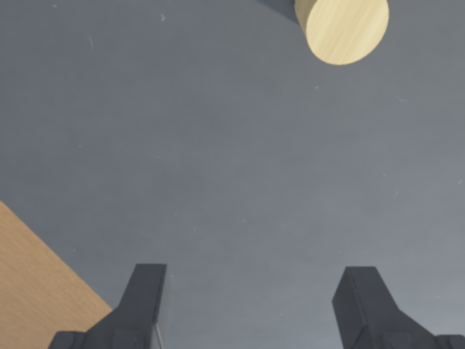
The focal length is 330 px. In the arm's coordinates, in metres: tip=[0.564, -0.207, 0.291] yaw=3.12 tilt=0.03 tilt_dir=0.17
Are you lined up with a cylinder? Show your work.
Cylinder: pixel (342, 27)
Going straight down, the gripper lands at: (248, 58)
Offset right in the image ~ 0.051 m
Offset up in the image ~ 0.041 m
Image right, in the arm's axes = (cos(yaw), sin(yaw)) = (cos(3.12), sin(3.12)) = (-1.000, 0.022)
Image up, in the arm's axes = (-sin(yaw), cos(yaw)) = (-0.022, -1.000)
Move = offset right * image right + offset up * image up = 0.051 * (-1.000, 0.022) + 0.041 * (-0.022, -1.000) = (-0.052, -0.040) m
New position = tip + move = (0.564, -0.207) + (-0.052, -0.040) = (0.512, -0.247) m
Length of the move = sqrt((-0.052)**2 + (-0.040)**2) = 0.066 m
Lined up (within 0.02 m)? 0.066 >= 0.02, so no
